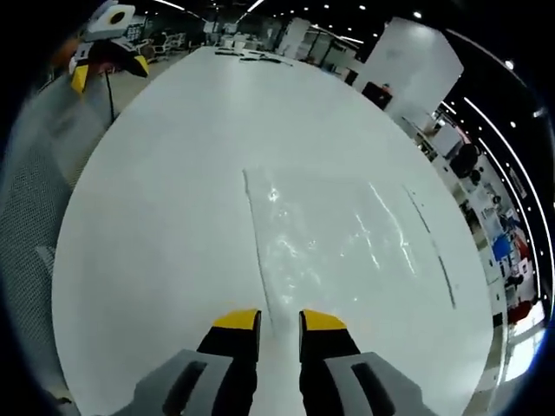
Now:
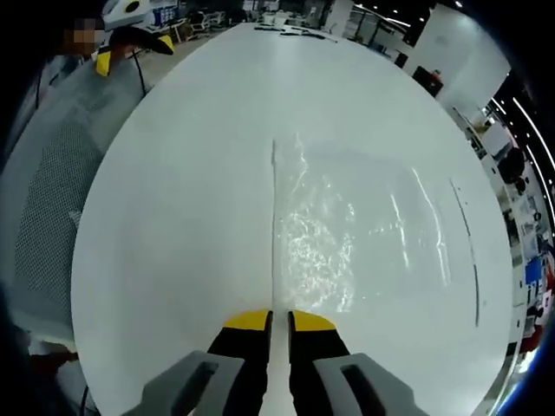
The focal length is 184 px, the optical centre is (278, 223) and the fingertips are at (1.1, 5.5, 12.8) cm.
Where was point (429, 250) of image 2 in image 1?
[395, 250]
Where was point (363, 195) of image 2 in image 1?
[329, 211]
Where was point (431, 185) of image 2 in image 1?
[387, 194]
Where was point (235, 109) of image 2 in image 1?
[203, 137]
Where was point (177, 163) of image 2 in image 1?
[153, 192]
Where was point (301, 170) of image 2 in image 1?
[273, 196]
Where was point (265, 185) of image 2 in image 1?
[243, 213]
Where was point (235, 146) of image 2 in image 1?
[208, 175]
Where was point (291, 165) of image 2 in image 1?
[264, 193]
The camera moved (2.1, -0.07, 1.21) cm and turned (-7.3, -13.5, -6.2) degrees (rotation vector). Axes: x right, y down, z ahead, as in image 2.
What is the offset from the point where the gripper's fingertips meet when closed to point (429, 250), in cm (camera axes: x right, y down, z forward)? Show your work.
Match in image 1: (395, 250)
Lens distortion: too large to triangulate
Estimated depth ≈ 16.3 cm
Right of the camera ≈ 18.2 cm
Down from the camera ≈ 3.3 cm
Offset = (right, down, depth) − fingertips = (18.2, 3.3, 16.3) − (1.1, 5.5, 12.8) = (17.1, -2.2, 3.5) cm
Between the fingers? no
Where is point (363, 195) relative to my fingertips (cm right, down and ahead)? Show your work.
Match in image 1: (329, 211)
Lens distortion: too large to triangulate
Estimated depth ≈ 17.4 cm
Right of the camera ≈ 8.8 cm
Down from the camera ≈ -2.9 cm
Offset = (right, down, depth) − fingertips = (8.8, -2.9, 17.4) − (1.1, 5.5, 12.8) = (7.7, -8.4, 4.6) cm
Between the fingers? no
